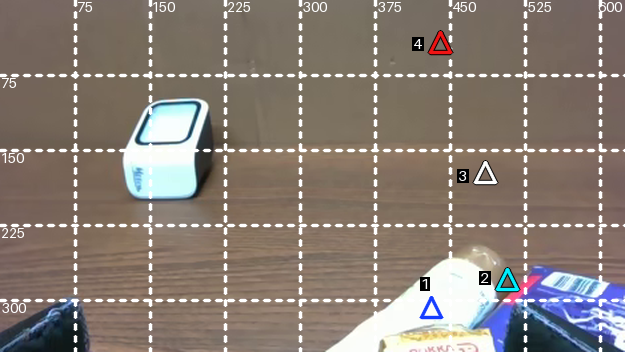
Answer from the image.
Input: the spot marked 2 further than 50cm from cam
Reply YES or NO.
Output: NO
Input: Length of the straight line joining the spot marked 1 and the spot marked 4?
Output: My estimate is 39cm.
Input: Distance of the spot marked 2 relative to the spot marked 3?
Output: Best guess: 24cm.
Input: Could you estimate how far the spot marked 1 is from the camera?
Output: About 28cm.
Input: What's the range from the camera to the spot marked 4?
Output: Maybe 56cm.
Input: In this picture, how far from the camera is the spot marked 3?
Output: Roughly 53cm from the viewpoint.
